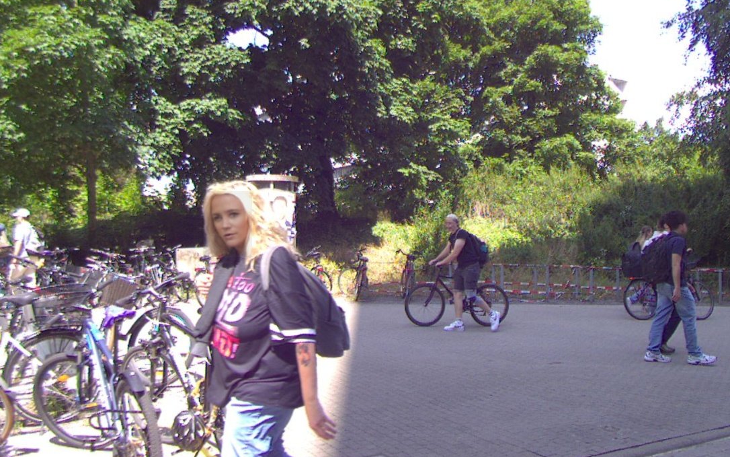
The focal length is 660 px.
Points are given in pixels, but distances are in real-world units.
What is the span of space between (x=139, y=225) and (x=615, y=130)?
19559 mm

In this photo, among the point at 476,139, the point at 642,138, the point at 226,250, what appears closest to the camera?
the point at 226,250

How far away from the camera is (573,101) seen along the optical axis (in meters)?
30.1

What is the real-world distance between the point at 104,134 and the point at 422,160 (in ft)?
36.2

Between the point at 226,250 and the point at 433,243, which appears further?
the point at 433,243

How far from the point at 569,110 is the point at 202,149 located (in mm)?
17732

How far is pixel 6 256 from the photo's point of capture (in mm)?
10648

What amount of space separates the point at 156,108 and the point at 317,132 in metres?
4.55

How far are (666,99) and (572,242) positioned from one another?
505 cm

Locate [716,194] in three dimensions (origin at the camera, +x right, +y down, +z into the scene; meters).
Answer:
(9.57, -0.89, 18.32)

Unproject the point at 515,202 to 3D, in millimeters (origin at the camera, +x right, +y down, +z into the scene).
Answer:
(4600, -765, 20388)

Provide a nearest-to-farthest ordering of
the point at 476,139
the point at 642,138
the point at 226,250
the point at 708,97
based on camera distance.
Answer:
the point at 226,250 → the point at 708,97 → the point at 476,139 → the point at 642,138

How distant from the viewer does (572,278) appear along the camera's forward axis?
15.8 m

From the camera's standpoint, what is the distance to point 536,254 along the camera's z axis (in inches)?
712

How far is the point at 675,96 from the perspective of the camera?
1944cm

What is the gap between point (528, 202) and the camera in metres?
19.5

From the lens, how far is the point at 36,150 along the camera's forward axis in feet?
41.9

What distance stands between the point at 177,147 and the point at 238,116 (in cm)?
165

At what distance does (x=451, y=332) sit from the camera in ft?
33.0

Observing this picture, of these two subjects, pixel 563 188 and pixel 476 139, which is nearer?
pixel 563 188

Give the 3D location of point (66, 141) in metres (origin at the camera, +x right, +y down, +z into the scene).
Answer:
(-6.45, -1.79, 14.14)

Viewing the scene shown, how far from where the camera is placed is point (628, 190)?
20447mm
